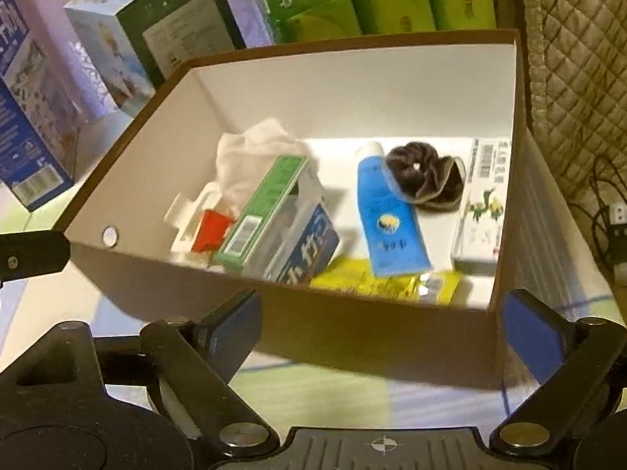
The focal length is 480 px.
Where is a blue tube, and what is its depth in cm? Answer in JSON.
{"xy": [396, 249], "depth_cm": 37.1}
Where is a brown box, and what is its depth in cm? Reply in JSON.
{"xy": [457, 84], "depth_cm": 41.0}
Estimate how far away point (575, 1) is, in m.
0.557
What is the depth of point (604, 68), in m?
0.616
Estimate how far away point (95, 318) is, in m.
0.397
